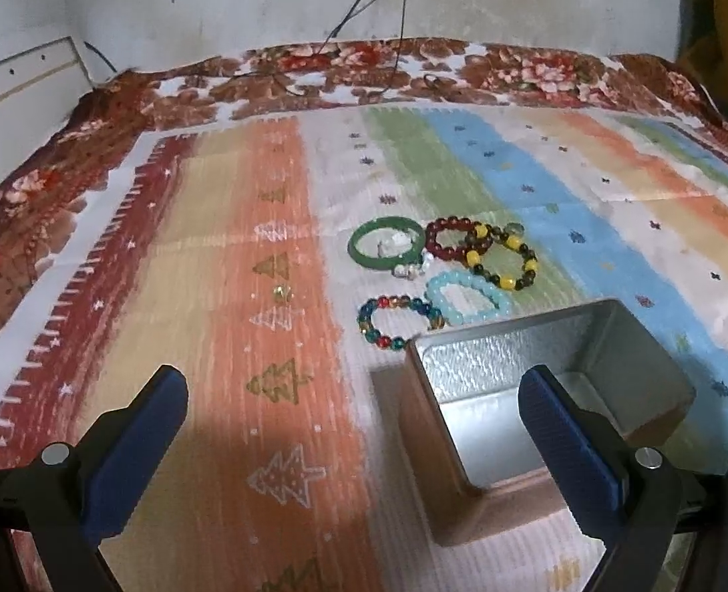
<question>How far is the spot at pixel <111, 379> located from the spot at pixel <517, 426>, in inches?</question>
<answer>11.1</answer>
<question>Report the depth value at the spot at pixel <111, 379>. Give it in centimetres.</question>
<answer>25.5</answer>
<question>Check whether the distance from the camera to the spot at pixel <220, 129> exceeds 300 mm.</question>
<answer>yes</answer>
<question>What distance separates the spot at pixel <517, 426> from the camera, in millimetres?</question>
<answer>240</answer>
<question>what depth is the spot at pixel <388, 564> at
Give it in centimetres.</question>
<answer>17.4</answer>
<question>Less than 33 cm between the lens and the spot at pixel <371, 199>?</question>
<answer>no</answer>
